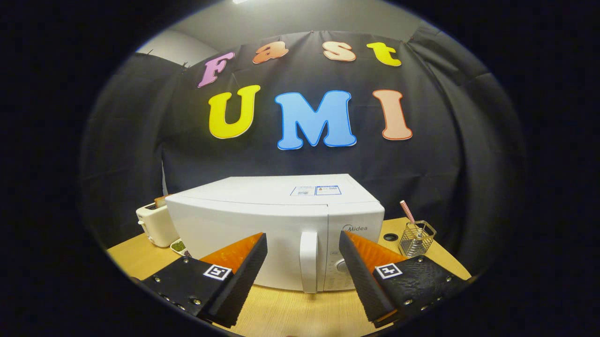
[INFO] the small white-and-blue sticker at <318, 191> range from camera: 26.4 cm
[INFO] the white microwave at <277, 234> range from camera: 18.8 cm
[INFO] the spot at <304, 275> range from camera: 16.3 cm
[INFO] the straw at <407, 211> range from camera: 34.2 cm
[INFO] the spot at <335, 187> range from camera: 28.4 cm
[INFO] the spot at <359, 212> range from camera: 16.9 cm
